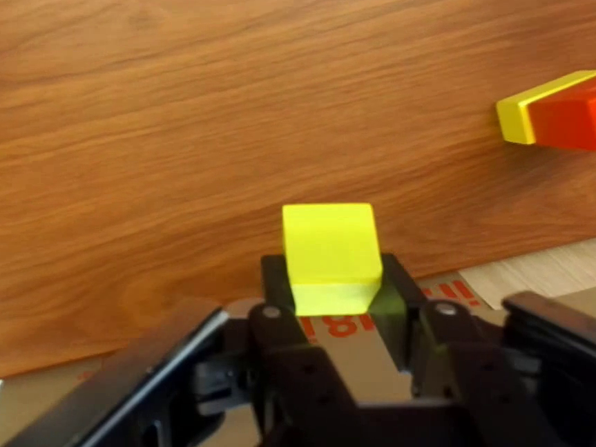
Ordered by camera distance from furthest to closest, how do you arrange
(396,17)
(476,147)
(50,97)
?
(476,147)
(396,17)
(50,97)

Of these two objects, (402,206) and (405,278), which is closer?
(405,278)

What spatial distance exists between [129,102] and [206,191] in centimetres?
7.9

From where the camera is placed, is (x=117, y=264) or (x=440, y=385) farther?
(x=117, y=264)

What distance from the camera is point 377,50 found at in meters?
0.350

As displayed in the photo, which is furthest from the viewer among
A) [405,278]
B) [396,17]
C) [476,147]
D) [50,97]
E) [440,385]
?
[476,147]

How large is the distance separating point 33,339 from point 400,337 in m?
0.316

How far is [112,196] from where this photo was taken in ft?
1.130

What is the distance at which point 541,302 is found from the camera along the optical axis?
0.436 feet

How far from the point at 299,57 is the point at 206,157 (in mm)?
92

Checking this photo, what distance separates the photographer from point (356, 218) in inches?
6.75

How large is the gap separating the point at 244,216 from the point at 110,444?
284 mm

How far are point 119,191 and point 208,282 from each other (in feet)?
0.300

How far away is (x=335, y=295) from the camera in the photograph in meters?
0.159

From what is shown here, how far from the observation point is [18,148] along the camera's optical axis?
32.8cm

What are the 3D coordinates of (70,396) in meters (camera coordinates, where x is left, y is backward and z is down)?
(0.043, -0.091, 0.033)

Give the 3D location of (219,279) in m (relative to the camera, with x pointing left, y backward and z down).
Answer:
(0.058, -0.370, 0.041)

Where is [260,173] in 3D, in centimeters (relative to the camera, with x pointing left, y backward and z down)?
(2.7, -35.7, -3.5)

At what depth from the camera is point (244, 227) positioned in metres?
0.364

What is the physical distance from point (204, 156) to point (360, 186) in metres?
0.113

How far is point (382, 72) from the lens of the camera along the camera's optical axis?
0.354 metres

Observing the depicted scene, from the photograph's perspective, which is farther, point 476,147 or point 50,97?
point 476,147

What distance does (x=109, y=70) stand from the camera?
326 mm
